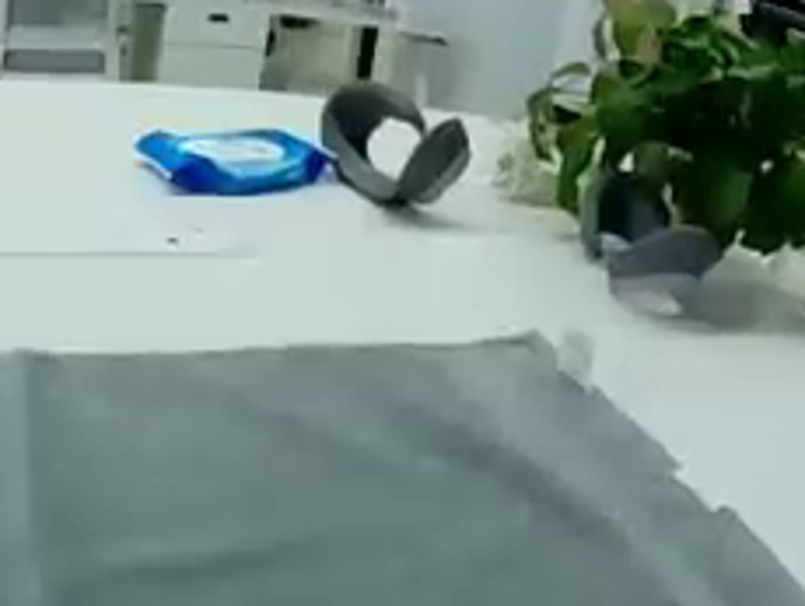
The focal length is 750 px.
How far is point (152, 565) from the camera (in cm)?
28.0
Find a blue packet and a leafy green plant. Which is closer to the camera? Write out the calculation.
Blue packet: pixel (264, 159), depth ~ 72.0 cm
Leafy green plant: pixel (736, 124), depth ~ 59.4 cm
Compare the depths: 59.4 < 72.0
Closer to the camera: leafy green plant
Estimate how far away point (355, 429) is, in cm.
38.8
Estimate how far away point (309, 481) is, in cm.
34.4
